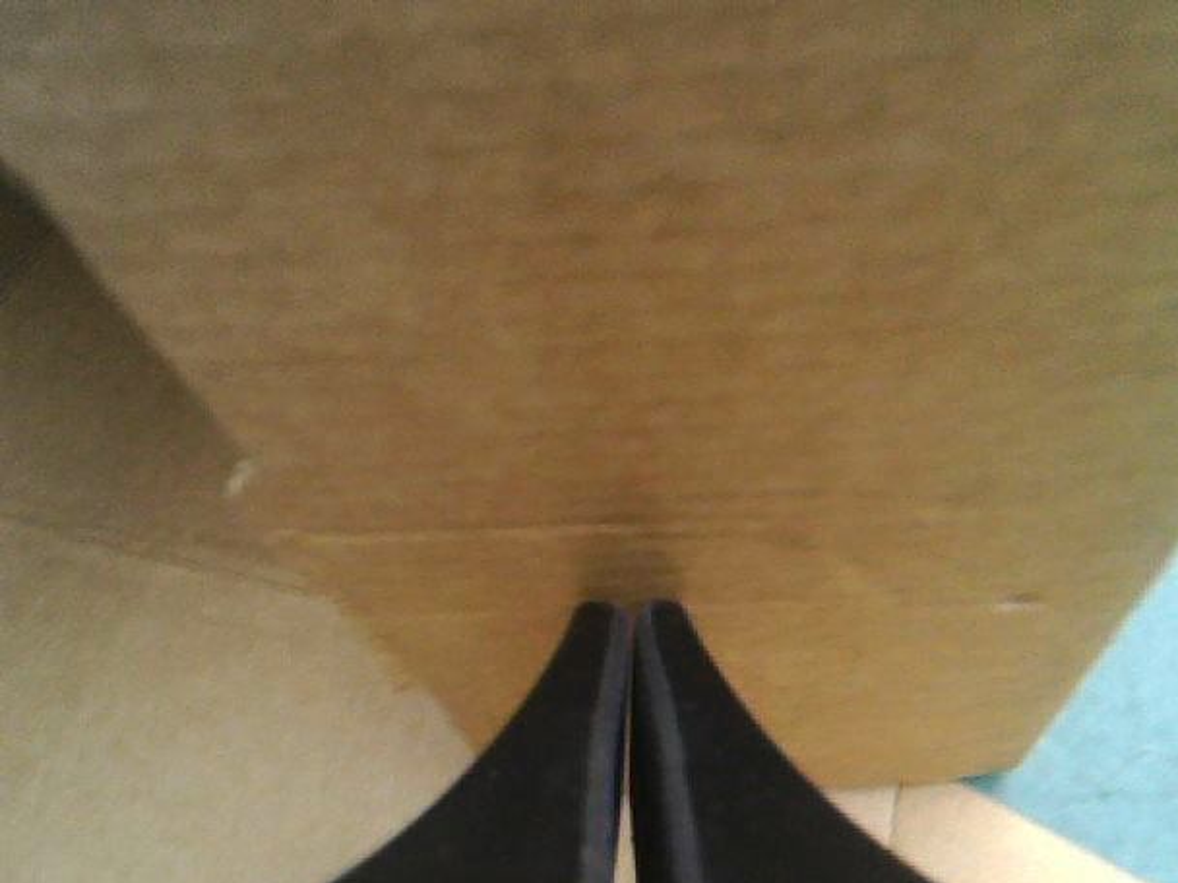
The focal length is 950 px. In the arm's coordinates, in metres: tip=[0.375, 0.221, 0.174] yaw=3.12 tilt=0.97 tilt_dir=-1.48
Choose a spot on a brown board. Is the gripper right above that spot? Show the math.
Brown board: at (640, 291)
Where the gripper would land: (688, 826)
Error right in the picture ≈ 0.008 m, after correcting for the viewing angle (in raw pixels, the point is left of the landing spot)
Error up in the picture ≈ 0.014 m
Picture right, in the arm's axes = (cos(yaw), sin(yaw)) = (cos(3.12), sin(3.12)) = (-1.000, 0.022)
Picture up, in the arm's axes = (-sin(yaw), cos(yaw)) = (-0.022, -1.000)
Move = error right × picture right + error up × picture up = 0.008 × (-1.000, 0.022) + 0.014 × (-0.022, -1.000) = (-0.008, -0.014) m
Target = tip + move = (0.375, 0.221) + (-0.008, -0.014) = (0.367, 0.207) m
Length of the move = √((-0.008)² + (-0.014)²) = 0.016 m
Lined up (within 0.02 m)? 0.016 < 0.02, so yes
